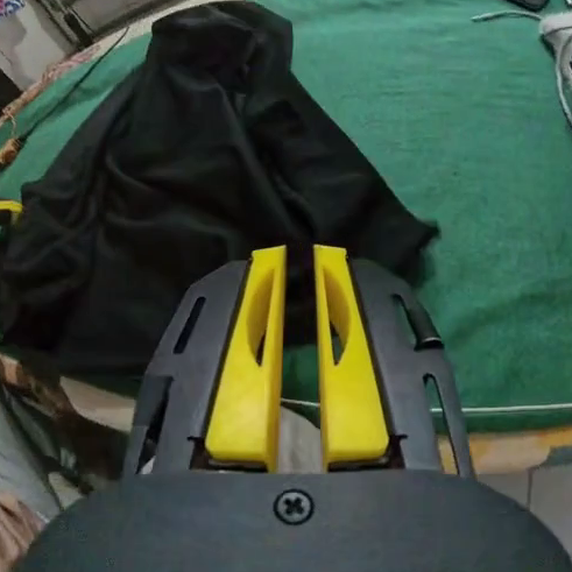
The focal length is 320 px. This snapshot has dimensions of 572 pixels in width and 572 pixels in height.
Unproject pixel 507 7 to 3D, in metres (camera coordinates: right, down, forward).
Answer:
(0.354, -0.440, 0.322)

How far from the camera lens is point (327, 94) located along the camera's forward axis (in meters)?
0.34

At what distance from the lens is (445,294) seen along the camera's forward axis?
23.6 centimetres

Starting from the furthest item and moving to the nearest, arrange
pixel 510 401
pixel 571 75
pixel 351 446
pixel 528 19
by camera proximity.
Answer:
pixel 528 19, pixel 571 75, pixel 510 401, pixel 351 446

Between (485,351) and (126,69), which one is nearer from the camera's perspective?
(485,351)

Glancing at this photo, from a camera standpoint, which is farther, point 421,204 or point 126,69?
point 126,69

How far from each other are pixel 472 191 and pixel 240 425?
0.924 ft

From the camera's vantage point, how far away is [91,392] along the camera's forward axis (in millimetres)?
319

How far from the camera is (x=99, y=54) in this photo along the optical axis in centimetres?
73.1

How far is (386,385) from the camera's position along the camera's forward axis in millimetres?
72

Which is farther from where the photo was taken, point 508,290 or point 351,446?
point 508,290

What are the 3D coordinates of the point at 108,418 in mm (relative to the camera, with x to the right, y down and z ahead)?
(-191, 145, 311)

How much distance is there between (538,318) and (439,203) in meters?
0.13

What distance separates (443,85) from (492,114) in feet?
0.23

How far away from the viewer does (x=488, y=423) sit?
200 millimetres

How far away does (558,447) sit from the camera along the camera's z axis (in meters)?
0.18

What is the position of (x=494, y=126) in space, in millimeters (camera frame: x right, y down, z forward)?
(216, -162, 269)

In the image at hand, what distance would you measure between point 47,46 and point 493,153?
1993 mm

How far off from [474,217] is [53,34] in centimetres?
206.9

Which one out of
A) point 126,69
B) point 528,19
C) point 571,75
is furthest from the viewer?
point 126,69

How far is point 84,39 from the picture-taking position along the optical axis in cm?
103.7

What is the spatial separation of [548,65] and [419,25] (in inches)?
7.67

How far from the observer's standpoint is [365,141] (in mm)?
305
